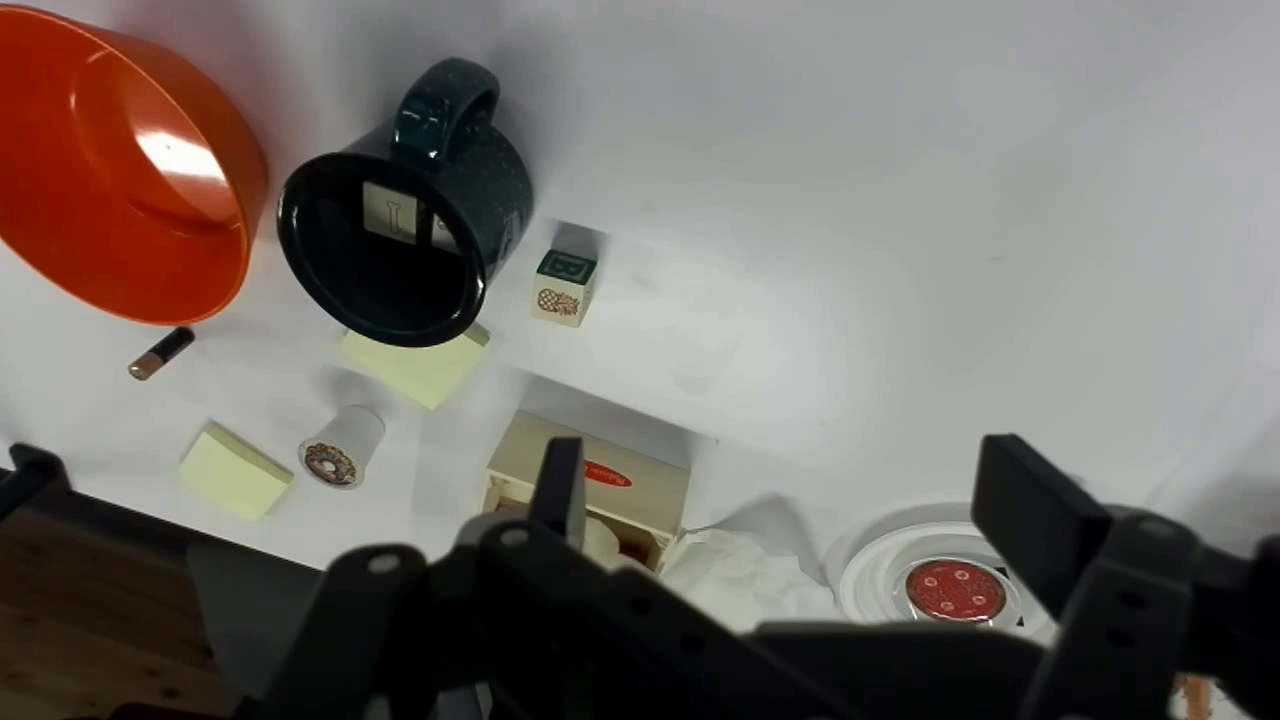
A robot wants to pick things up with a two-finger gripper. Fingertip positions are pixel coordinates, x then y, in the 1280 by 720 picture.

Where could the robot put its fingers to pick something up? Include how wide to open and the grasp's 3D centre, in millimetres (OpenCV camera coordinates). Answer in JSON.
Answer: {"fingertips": [[309, 412], [390, 466]], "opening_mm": 70, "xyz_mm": [-220, 56, 548]}

